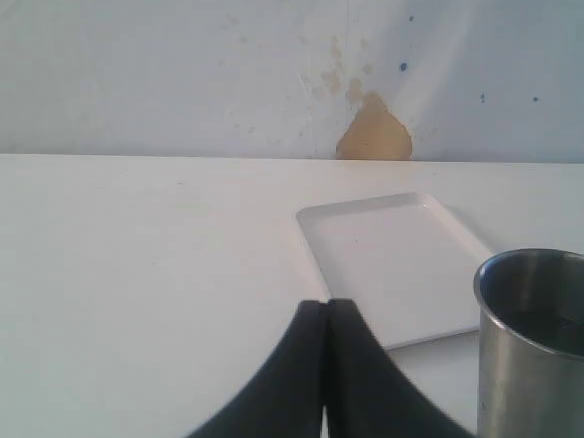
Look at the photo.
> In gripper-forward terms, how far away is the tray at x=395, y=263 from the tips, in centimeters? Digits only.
35.4
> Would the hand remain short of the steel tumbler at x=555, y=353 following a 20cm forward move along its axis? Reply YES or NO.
NO
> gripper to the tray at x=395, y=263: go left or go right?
right
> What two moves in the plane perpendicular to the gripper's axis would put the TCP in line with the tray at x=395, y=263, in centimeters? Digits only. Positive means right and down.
7.8, 17.4
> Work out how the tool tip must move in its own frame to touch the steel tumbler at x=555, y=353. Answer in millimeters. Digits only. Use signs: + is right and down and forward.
101, 68, 77
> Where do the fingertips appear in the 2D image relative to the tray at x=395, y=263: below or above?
below
